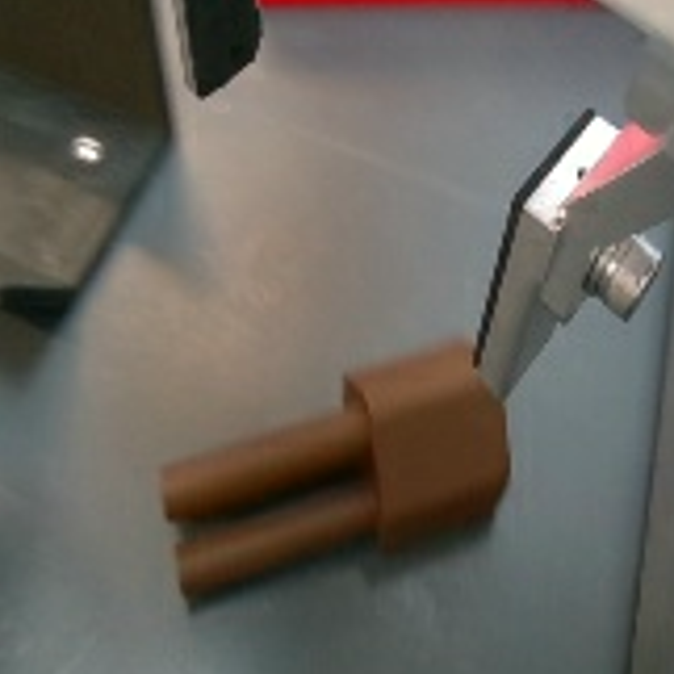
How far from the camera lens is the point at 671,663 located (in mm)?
177

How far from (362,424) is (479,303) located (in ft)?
0.27

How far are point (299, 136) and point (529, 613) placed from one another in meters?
0.17

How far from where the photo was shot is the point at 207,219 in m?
0.26

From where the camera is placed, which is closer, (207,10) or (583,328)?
(207,10)

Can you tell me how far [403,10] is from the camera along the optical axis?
1.085 feet

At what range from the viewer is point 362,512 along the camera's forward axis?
7.64 inches

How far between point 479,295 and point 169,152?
13.8cm

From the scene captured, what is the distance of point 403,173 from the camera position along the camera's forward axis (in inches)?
10.95

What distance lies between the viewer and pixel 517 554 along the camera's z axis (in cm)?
20.6

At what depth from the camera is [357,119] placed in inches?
11.53

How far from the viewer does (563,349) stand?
0.24 m

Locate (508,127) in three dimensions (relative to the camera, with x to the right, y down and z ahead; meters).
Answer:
(0.077, -0.071, 0.294)

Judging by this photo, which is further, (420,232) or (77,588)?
(420,232)

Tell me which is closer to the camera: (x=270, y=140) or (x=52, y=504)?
(x=52, y=504)

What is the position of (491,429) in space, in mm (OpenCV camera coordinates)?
(45, 20, 191)

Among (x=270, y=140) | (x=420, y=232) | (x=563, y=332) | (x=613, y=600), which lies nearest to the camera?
(x=613, y=600)

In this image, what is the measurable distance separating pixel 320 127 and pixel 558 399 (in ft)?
0.44

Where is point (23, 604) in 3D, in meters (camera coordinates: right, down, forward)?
(-0.094, 0.060, 0.193)

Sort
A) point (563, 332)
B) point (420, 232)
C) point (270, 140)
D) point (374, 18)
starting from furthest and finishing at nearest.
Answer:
point (374, 18), point (270, 140), point (420, 232), point (563, 332)

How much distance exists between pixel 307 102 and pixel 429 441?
0.15 meters

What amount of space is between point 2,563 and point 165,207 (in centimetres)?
11.8

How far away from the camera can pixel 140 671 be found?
0.19m
